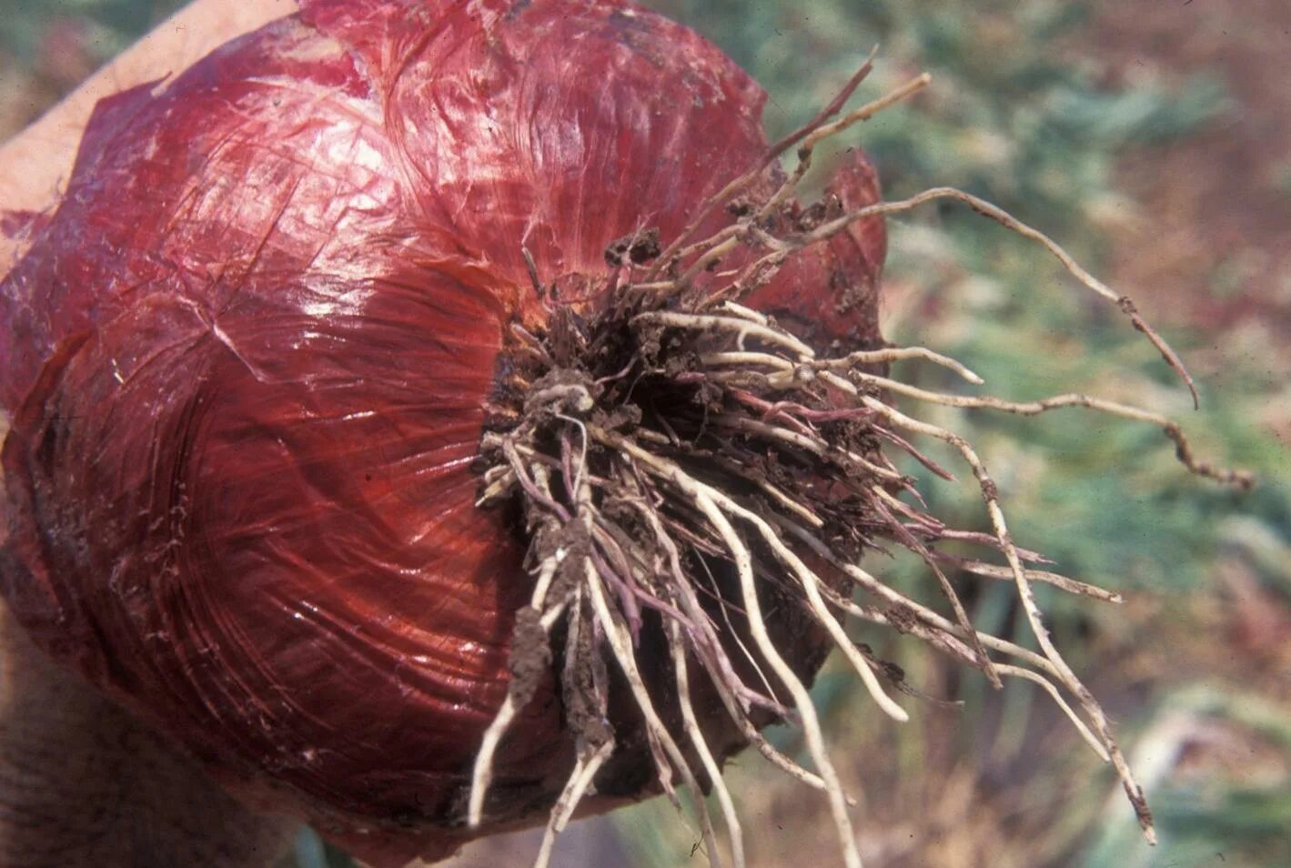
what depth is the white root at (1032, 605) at Approximately 5.7in
